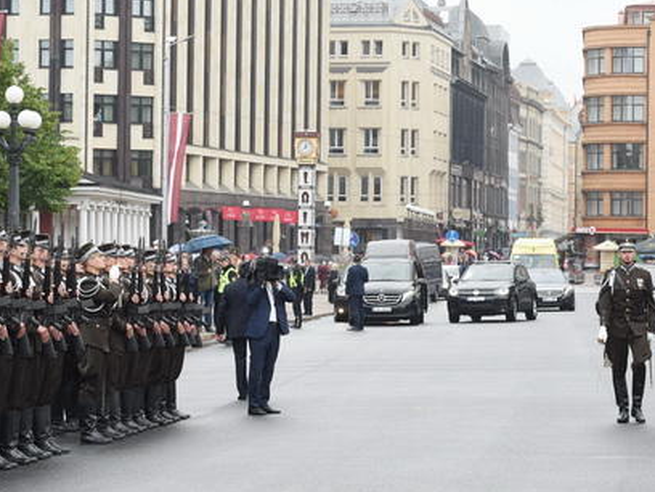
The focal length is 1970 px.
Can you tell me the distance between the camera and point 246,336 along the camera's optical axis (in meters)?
22.0

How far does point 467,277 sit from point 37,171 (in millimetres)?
16983

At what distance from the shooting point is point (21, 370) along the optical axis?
1601 centimetres

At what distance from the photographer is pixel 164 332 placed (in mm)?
19605

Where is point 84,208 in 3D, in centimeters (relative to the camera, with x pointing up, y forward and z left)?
(144, 7549, 927)

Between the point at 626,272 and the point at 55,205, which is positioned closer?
the point at 626,272

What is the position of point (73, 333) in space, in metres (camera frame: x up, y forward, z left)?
(-0.75, 17.06, 2.19)

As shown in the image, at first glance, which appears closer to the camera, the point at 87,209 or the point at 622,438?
the point at 622,438

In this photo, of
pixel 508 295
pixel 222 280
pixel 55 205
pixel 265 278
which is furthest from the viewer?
pixel 55 205

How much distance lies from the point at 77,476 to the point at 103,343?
9.14ft

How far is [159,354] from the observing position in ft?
64.9

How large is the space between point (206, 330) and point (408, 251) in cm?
2330

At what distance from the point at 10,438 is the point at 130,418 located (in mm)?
3252

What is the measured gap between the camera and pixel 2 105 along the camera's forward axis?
62578 mm

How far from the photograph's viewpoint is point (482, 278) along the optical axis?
5356 centimetres

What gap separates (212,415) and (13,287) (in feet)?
20.4

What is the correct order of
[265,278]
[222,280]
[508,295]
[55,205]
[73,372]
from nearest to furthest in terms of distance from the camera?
[73,372] < [265,278] < [222,280] < [508,295] < [55,205]

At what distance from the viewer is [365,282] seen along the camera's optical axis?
49377 millimetres

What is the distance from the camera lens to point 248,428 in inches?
779

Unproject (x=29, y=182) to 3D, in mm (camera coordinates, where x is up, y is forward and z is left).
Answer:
(2064, 64293, 9664)

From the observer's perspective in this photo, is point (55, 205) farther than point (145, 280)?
Yes

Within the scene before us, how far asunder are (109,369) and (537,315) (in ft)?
136

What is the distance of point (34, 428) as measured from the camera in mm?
16824
